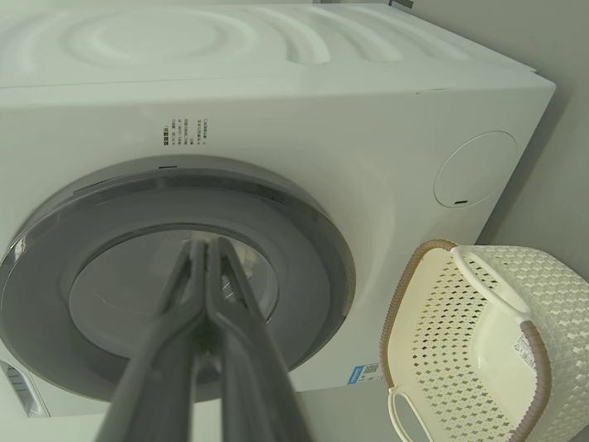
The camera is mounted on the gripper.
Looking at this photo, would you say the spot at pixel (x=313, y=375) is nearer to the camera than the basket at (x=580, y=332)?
no
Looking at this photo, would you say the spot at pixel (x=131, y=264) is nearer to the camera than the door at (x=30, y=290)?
no
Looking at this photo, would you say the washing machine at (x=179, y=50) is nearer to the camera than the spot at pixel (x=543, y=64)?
yes
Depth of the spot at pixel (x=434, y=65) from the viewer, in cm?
roughly 50.7 cm
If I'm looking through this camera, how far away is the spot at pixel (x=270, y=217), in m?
roughly 0.451 m
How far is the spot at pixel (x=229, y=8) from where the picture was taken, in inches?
roughly 25.0 in
